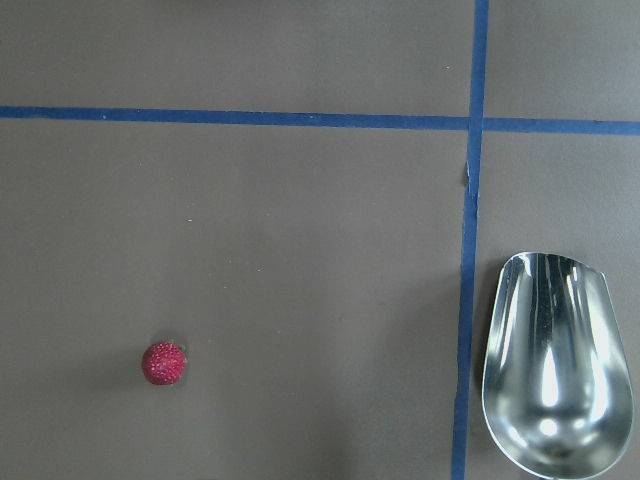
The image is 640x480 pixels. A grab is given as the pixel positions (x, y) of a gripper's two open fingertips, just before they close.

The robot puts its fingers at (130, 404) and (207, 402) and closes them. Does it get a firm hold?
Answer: No

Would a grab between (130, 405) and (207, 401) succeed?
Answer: No

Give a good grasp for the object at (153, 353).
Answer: [[150, 330], [187, 390]]

